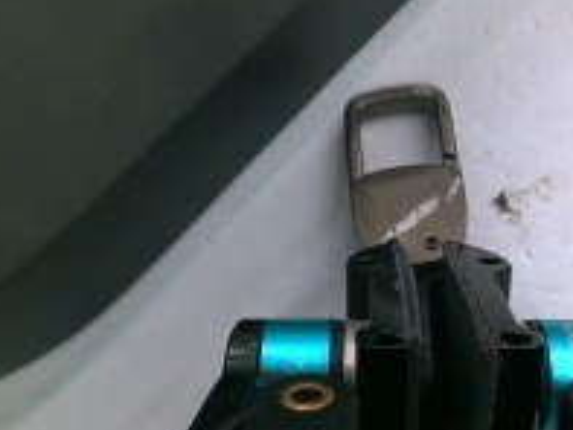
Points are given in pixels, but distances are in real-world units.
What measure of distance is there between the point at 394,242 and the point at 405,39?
6.1cm

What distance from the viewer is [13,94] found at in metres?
0.149

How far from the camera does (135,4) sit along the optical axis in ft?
0.499

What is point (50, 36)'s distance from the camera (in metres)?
0.153

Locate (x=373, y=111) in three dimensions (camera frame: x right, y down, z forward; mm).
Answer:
(18, -20, 126)

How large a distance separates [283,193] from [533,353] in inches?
2.79

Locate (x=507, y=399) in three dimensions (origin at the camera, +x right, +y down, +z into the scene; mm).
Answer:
(26, 21, 70)

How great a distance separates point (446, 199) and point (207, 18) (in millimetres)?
76

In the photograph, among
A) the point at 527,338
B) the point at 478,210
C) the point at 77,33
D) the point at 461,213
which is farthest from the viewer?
the point at 77,33

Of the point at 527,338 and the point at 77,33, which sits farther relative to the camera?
the point at 77,33

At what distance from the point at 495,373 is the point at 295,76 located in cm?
7.5

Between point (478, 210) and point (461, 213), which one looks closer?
point (461, 213)

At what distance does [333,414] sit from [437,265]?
40 millimetres

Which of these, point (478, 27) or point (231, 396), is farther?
point (478, 27)

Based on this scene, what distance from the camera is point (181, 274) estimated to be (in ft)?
0.422

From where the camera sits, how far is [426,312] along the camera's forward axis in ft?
0.294

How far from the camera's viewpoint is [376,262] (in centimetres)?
9.2

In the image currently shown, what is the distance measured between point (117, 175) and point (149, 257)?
0.088ft

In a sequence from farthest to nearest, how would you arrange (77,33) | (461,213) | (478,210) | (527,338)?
(77,33) > (478,210) > (461,213) > (527,338)

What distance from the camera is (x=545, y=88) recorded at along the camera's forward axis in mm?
129

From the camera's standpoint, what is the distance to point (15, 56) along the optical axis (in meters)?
0.153

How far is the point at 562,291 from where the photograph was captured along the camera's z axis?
0.373 ft

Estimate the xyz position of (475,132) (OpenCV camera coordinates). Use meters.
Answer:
(0.039, -0.017, 0.128)
